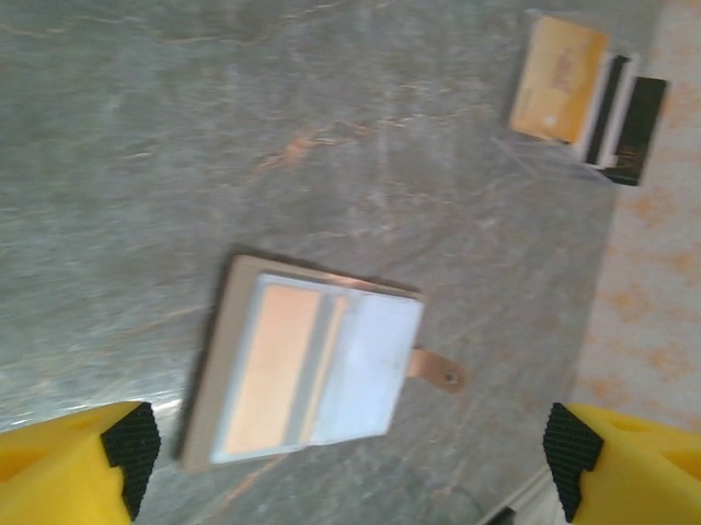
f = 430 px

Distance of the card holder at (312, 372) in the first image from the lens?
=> 23.5 cm
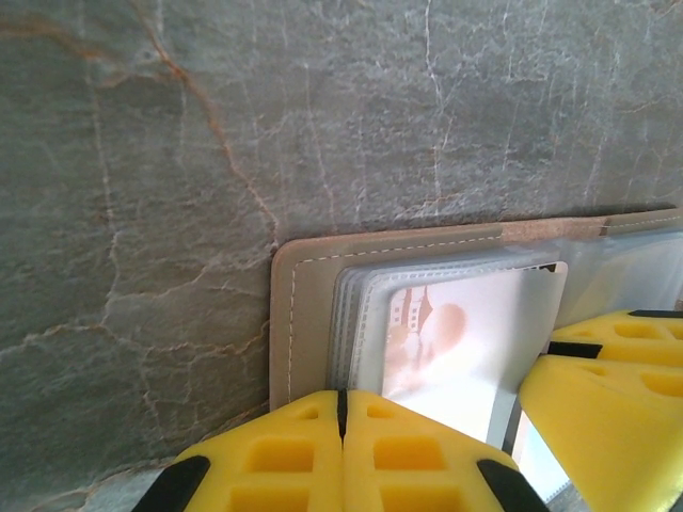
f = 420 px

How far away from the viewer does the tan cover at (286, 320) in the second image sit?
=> 8.3 cm
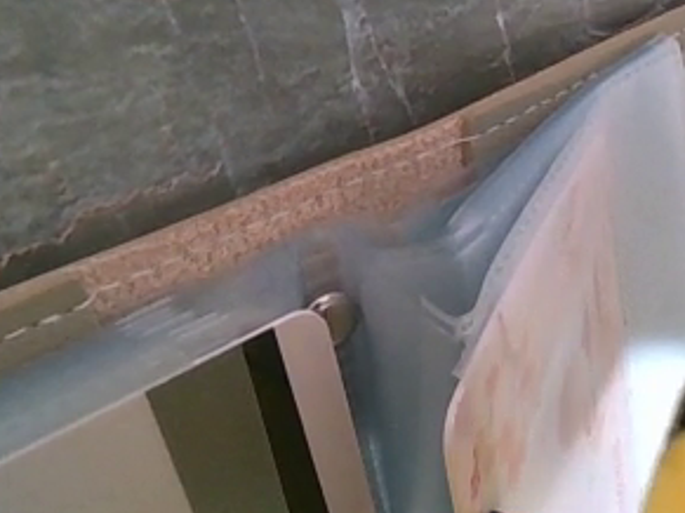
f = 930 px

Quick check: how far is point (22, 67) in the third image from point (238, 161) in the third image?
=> 2.3 cm
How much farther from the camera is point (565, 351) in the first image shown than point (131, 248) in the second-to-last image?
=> 51.0 cm
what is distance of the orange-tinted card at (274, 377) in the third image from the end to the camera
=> 21.7 cm
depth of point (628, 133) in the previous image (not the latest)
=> 11.8 cm
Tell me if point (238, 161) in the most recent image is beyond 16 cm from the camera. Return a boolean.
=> false
